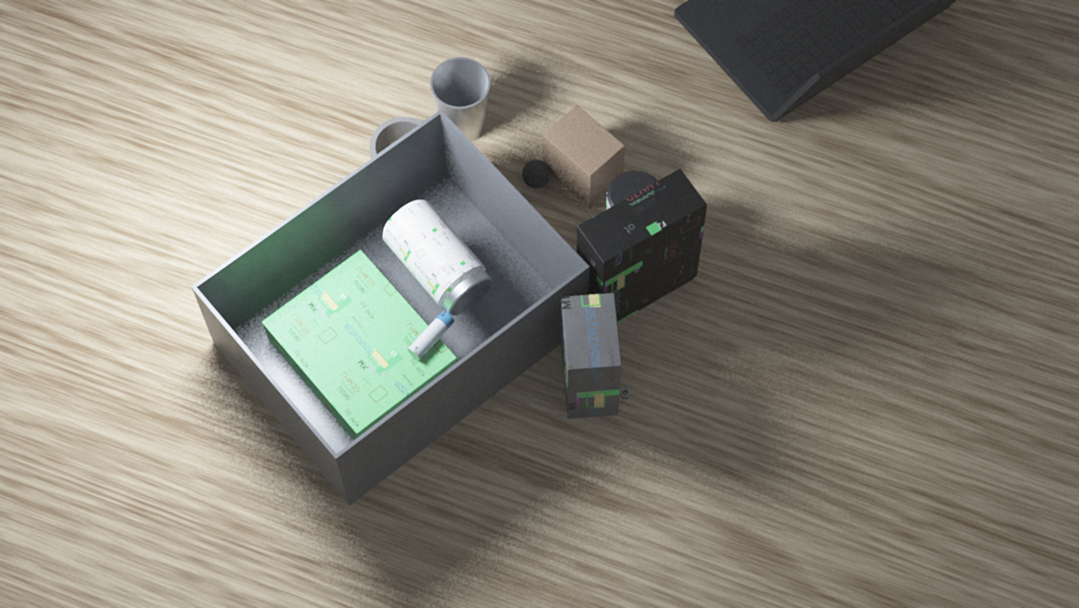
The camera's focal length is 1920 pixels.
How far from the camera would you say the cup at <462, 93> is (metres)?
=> 2.68 meters
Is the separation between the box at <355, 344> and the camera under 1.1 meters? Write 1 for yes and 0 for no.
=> 0
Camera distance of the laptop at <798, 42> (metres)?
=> 2.74 meters
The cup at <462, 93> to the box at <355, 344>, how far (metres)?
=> 0.42 meters
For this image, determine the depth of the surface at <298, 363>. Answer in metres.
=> 2.48 meters
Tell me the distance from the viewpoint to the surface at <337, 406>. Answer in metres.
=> 2.45 meters
